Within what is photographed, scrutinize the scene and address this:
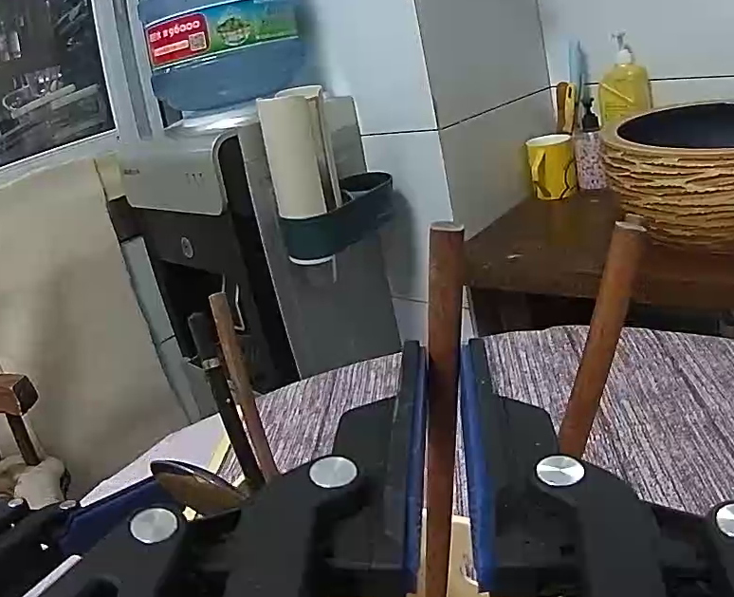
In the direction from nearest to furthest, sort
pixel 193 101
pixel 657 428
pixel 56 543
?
1. pixel 56 543
2. pixel 657 428
3. pixel 193 101

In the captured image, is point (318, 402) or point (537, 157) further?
point (537, 157)

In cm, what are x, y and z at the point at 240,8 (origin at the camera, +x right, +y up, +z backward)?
(-19.3, 40.6, -75.0)

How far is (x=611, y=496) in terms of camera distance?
73mm

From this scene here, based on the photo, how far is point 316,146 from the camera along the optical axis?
0.74 meters

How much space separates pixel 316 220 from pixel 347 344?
0.27 metres

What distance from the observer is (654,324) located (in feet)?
2.26

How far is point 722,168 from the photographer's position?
553 mm

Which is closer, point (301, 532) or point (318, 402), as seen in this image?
point (301, 532)

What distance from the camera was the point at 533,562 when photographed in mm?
68

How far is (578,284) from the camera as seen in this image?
0.71 meters

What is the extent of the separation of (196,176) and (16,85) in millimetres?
450

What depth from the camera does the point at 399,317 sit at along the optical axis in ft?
3.48

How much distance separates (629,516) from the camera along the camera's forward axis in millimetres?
68

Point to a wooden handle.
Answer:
(444, 318)

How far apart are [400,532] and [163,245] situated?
0.94m

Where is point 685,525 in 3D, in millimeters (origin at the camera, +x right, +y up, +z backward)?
(43, -34, -70)

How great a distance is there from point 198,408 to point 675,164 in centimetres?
95.7
